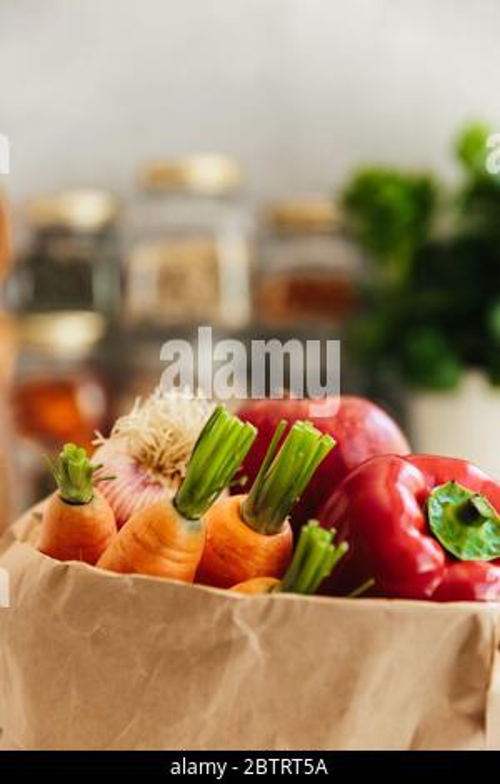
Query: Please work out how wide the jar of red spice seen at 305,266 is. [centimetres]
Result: 7.3 centimetres.
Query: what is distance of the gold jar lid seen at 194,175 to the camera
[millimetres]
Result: 1365 millimetres.
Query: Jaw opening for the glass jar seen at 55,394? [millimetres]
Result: 69 millimetres.
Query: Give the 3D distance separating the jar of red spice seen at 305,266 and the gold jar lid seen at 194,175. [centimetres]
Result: 11.4 centimetres.
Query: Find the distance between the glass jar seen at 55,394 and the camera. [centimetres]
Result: 136.3 centimetres.
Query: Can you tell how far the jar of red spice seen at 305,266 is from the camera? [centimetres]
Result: 141.7 centimetres.
